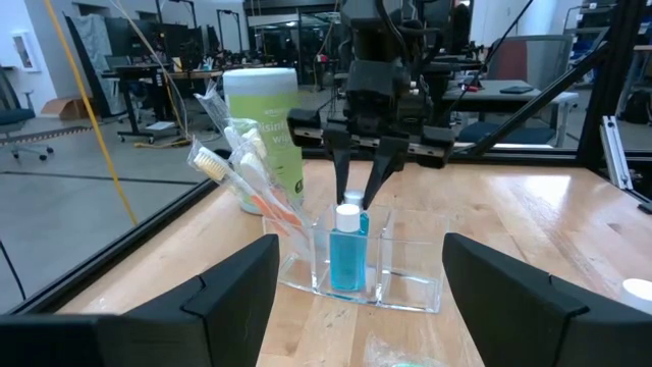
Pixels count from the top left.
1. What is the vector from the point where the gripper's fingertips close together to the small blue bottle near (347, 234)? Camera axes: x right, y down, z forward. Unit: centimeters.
0.8, 2.6, 20.0
